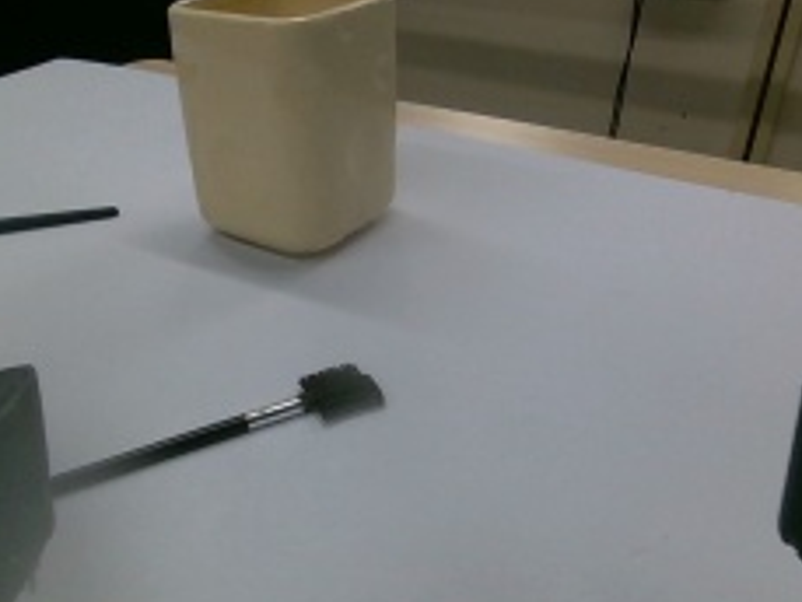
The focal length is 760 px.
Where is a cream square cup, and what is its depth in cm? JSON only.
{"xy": [285, 106], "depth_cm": 31.8}
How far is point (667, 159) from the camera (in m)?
0.506
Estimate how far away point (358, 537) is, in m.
0.225
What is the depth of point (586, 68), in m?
1.471
